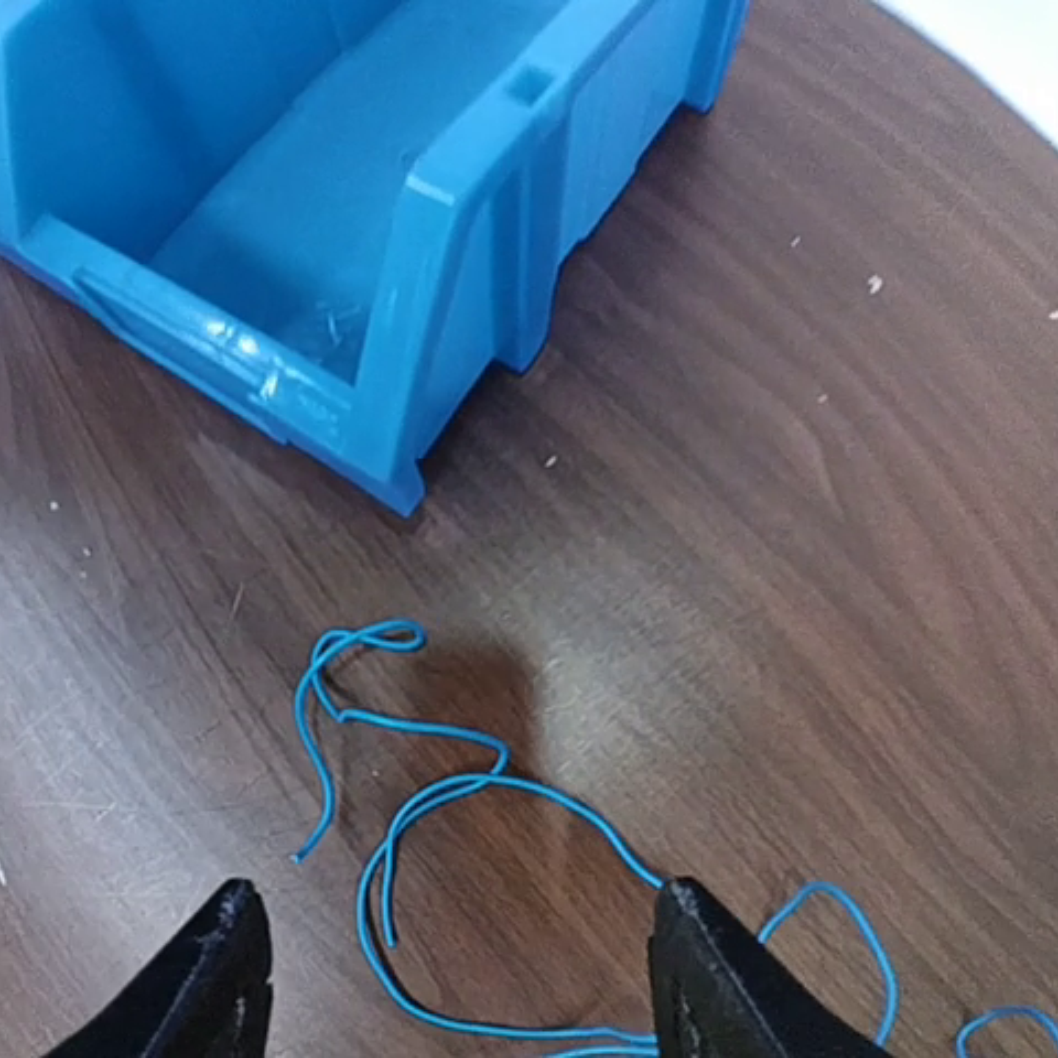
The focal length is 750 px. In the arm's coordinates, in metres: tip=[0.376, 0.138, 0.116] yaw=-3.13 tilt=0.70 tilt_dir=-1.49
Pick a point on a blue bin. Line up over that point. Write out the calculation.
Blue bin: at (320, 203)
Spot straight below the gripper: (482, 833)
Gap right in the image ≈ -0.049 m
Gap up in the image ≈ 0.204 m
Image right, in the arm's axes = (cos(yaw), sin(yaw)) = (cos(-3.13), sin(-3.13)) = (-1.000, -0.012)
Image up, in the arm's axes = (-sin(yaw), cos(yaw)) = (0.012, -1.000)
Move = gap right × image right + gap up × image up = -0.049 × (-1.000, -0.012) + 0.204 × (0.012, -1.000) = (0.051, -0.203) m
Goal = tip + move = (0.376, 0.138) + (0.051, -0.203) = (0.427, -0.065) m
Length of the move = √(0.051² + (-0.203)²) = 0.209 m
Lined up before moving (within 0.02 m)? 0.209 ≥ 0.02, so no
